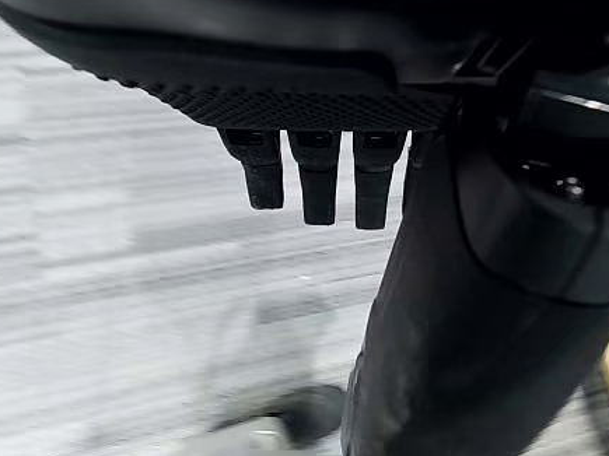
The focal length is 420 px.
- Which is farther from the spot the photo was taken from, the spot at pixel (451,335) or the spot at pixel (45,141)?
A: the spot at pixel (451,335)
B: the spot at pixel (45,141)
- B
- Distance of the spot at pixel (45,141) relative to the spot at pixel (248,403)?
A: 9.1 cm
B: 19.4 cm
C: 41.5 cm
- C
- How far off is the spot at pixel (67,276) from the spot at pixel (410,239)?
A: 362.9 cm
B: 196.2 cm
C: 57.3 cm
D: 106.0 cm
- C
